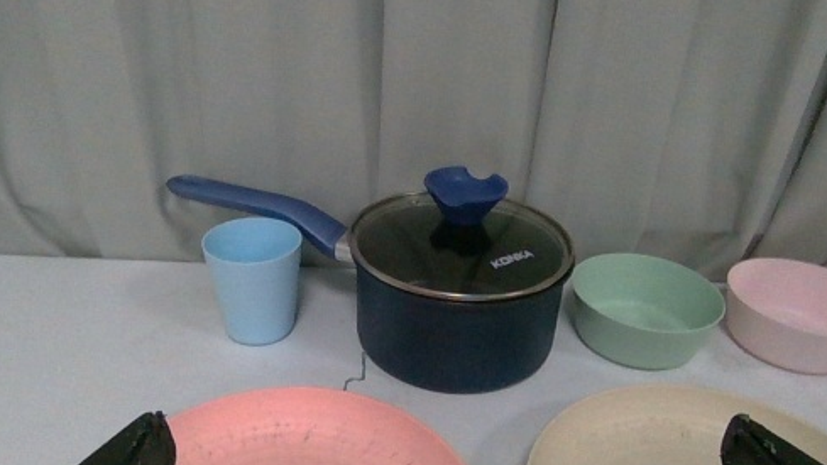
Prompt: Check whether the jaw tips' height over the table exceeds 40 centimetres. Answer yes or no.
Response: no

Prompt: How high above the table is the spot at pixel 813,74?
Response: 20.9 centimetres

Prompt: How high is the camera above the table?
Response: 33.5 centimetres

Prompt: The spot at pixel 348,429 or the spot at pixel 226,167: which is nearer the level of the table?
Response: the spot at pixel 348,429

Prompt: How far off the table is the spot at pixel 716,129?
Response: 15.7 centimetres

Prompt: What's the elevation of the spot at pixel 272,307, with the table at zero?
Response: 4.1 centimetres

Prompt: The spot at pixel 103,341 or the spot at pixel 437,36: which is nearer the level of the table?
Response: the spot at pixel 103,341

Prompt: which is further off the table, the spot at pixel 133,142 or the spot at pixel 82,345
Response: the spot at pixel 133,142

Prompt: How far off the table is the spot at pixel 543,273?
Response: 9.4 centimetres

